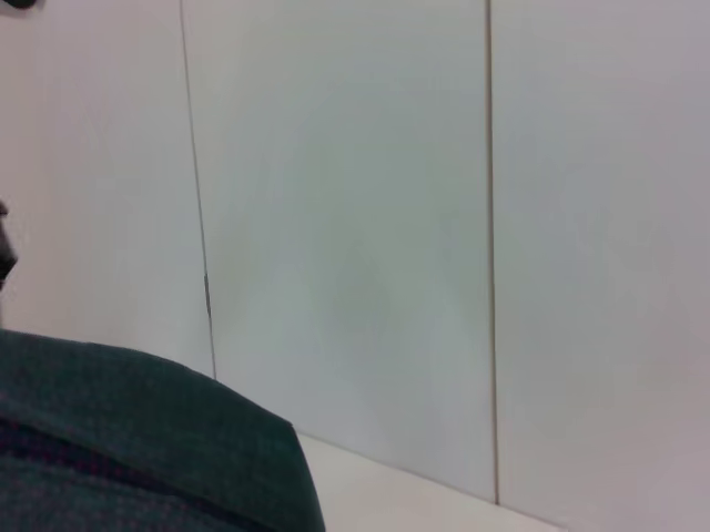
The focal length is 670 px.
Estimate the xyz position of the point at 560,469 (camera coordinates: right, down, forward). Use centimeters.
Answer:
(13.8, 14.0, 47.1)

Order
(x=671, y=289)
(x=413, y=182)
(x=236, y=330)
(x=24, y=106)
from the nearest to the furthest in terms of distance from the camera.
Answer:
(x=671, y=289), (x=413, y=182), (x=236, y=330), (x=24, y=106)

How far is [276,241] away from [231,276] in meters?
0.088

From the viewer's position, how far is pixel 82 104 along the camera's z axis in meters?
0.862

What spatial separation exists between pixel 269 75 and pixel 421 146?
0.188 meters

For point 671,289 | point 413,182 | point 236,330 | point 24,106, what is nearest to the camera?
point 671,289

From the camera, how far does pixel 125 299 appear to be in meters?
0.864

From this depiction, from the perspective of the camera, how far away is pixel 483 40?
46.3 centimetres

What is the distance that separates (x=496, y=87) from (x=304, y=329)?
0.293m

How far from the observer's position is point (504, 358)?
19.24 inches

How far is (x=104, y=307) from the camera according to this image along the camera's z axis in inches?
35.63

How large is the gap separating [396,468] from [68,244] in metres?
0.612

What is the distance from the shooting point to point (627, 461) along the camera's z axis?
43.7 cm

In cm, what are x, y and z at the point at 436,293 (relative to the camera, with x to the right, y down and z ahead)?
(5.8, 2.0, 52.2)

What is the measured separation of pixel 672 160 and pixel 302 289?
34.6 cm

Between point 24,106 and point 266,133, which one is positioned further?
point 24,106

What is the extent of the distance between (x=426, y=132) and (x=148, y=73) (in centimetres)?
39.6

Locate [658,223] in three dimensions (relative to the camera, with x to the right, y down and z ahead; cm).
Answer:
(17.5, -2.7, 40.1)

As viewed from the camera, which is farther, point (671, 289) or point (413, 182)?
point (413, 182)

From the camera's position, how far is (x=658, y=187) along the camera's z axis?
1.307 ft

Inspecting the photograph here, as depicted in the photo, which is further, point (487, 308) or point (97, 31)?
point (97, 31)

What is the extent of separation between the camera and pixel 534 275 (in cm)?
46.2

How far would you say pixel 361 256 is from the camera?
1.876 ft
